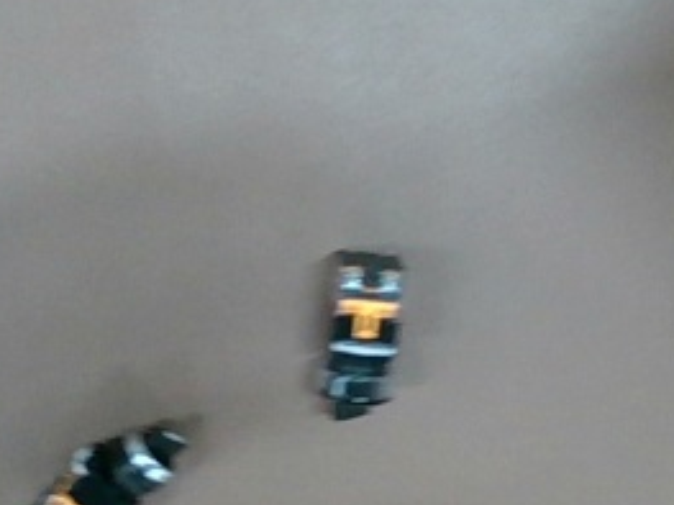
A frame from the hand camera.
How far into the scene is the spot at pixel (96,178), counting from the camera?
Its depth is about 45.8 cm.
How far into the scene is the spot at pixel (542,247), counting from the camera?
Its depth is about 47.1 cm.
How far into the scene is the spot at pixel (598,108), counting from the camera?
Its depth is about 46.1 cm.
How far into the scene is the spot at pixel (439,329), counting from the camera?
Its depth is about 47.5 cm.
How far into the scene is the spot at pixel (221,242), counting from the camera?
Its depth is about 46.5 cm.
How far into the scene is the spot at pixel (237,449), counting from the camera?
Its depth is about 48.2 cm.
